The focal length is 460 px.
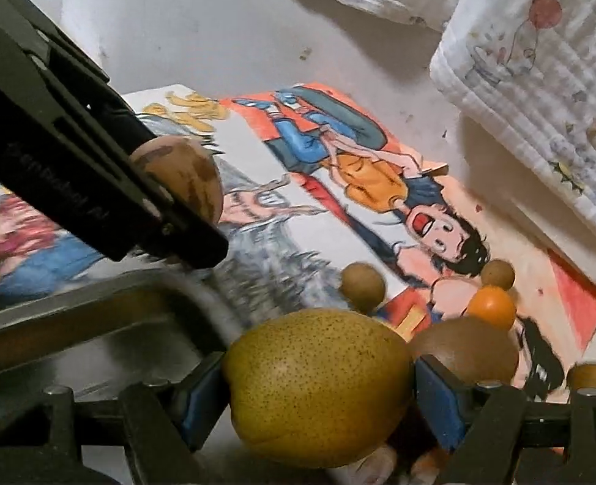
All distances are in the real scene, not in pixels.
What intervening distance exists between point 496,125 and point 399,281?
0.460 feet

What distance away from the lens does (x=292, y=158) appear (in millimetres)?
362

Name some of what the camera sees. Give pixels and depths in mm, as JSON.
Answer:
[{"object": "metal tray", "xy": [31, 359], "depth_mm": 174}, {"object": "yellow-green pear", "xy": [319, 386], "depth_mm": 116}]

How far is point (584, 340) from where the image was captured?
0.32 metres

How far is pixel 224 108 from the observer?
0.36 m

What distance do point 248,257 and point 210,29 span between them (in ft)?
1.50

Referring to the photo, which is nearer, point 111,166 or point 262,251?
point 111,166

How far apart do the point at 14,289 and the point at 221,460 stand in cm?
13.3

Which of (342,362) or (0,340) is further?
(0,340)

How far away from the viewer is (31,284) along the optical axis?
0.20m

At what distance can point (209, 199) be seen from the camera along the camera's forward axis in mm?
187

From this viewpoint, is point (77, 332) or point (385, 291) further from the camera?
point (385, 291)

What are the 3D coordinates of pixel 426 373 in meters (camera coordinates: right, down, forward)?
(0.035, 0.036, 0.120)

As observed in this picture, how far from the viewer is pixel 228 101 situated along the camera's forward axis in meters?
0.40

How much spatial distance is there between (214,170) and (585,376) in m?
0.27

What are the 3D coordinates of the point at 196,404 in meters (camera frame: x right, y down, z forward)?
(-0.025, 0.038, 0.102)

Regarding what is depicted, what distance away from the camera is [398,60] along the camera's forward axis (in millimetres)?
417

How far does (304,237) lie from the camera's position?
0.30 meters
